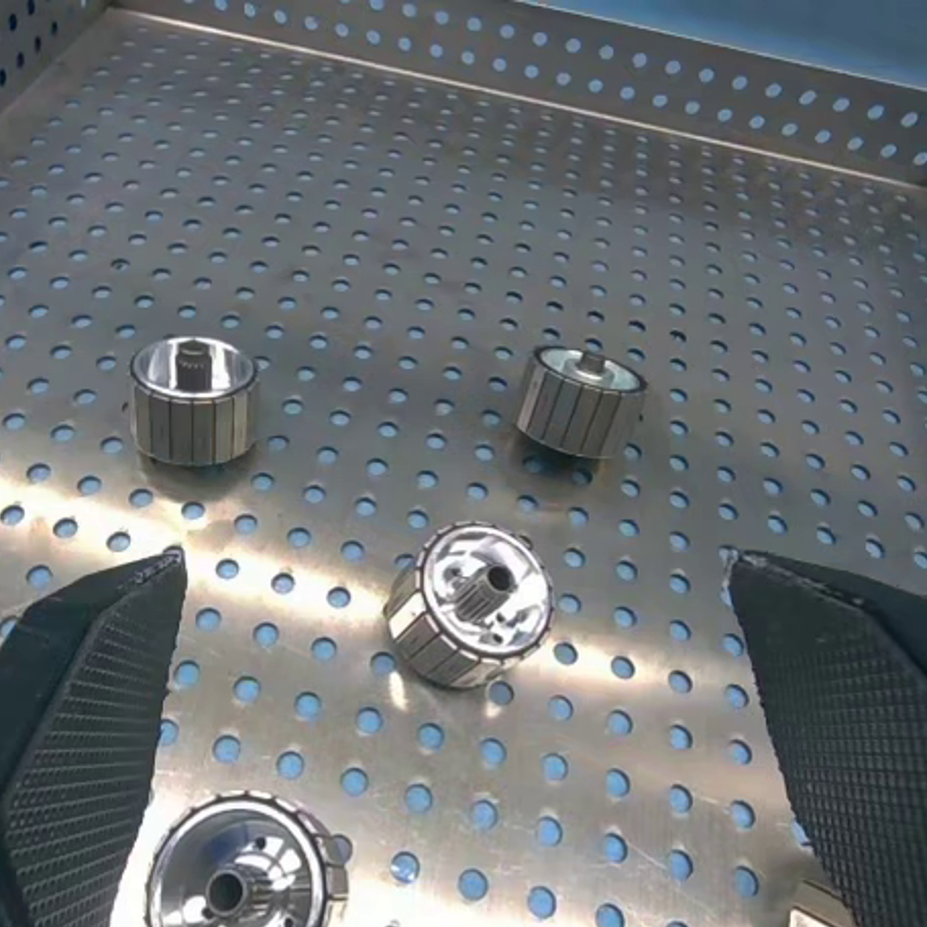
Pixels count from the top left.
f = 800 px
In this image, is the metal roller located at (581, 402) narrower than 3 in?
Answer: Yes
Depth estimate for the metal roller located at (581, 402), please. Give it in inches. Leave out the unit.
Answer: 9.6
